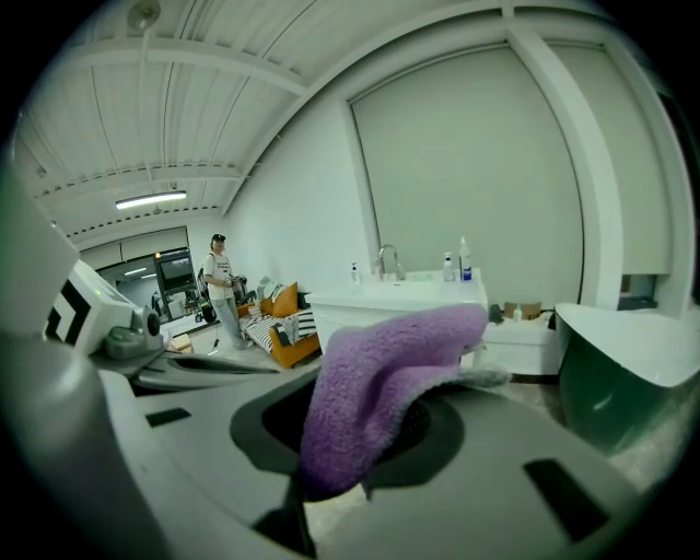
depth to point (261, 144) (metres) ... 1.63
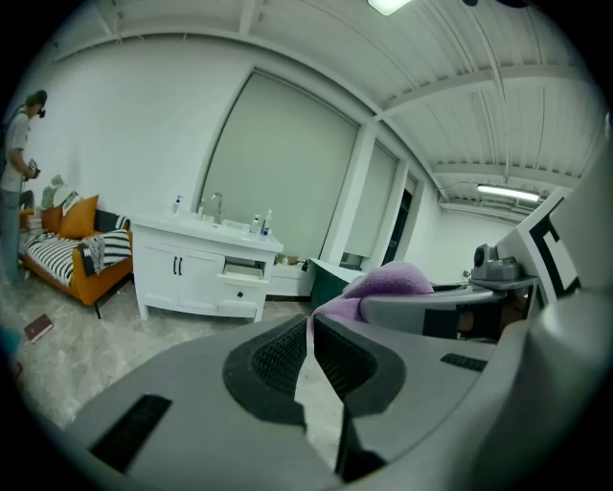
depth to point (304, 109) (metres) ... 1.34
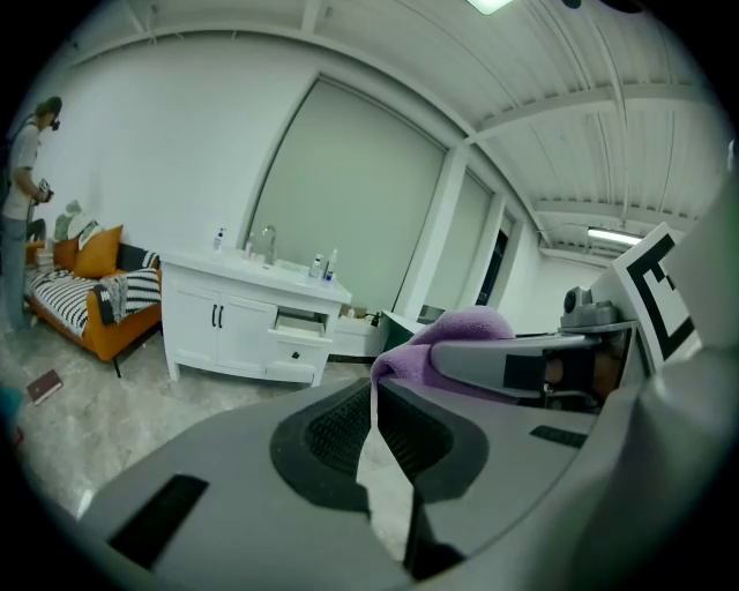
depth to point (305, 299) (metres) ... 0.87
